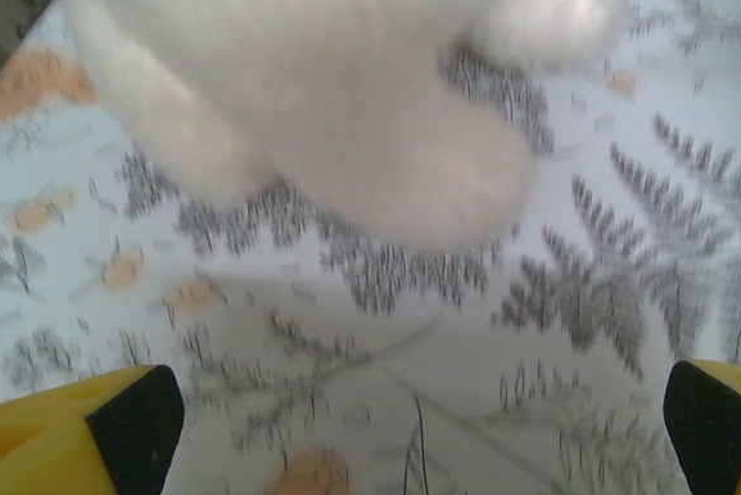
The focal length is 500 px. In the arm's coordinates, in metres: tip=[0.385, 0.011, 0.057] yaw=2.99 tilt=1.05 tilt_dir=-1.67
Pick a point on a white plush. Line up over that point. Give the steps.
White plush: pixel (331, 63)
Going straight down, the gripper lands at: (436, 427)
Offset right in the picture ≈ -0.013 m
Offset up in the picture ≈ 0.054 m
Picture right, in the arm's axes = (cos(yaw), sin(yaw)) = (cos(2.99), sin(2.99)) = (-0.989, 0.151)
Picture up, in the arm's axes = (-sin(yaw), cos(yaw)) = (-0.151, -0.989)
Move = offset right × picture right + offset up × picture up = -0.013 × (-0.989, 0.151) + 0.054 × (-0.151, -0.989) = (0.005, -0.055) m
New position = tip + move = (0.385, 0.011) + (0.005, -0.055) = (0.390, -0.044) m
Distance to move = √(0.005² + (-0.055)²) = 0.055 m
Lined up to begin with (within 0.02 m)? 0.055 ≥ 0.02, so no
